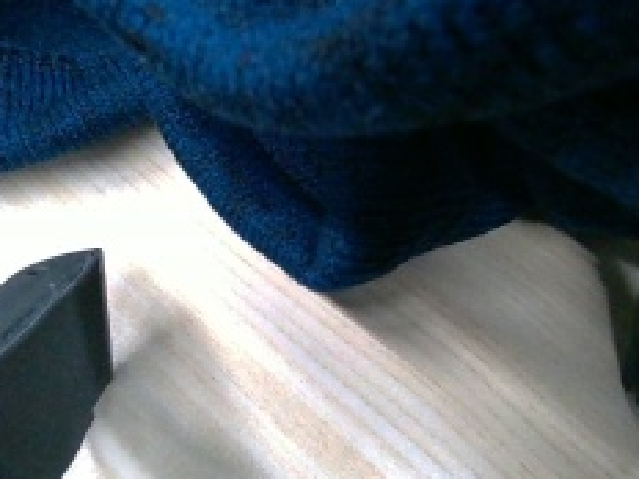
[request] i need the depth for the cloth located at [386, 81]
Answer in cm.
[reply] about 5 centimetres
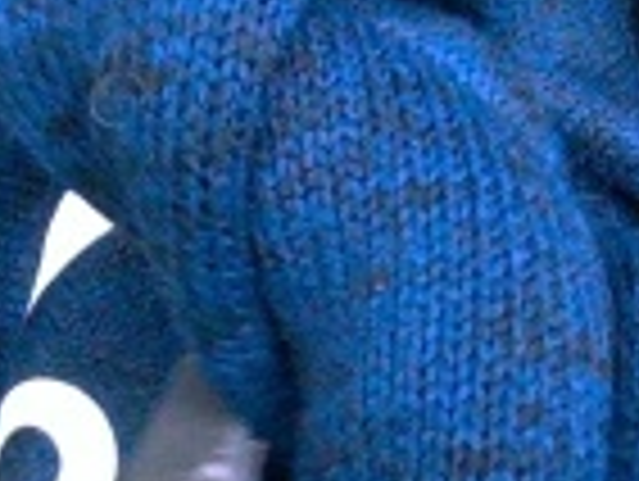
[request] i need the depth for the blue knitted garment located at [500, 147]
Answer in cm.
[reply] about 8 centimetres
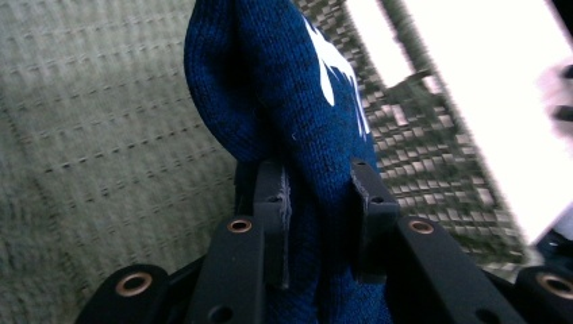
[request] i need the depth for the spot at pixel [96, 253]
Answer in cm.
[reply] about 20 centimetres
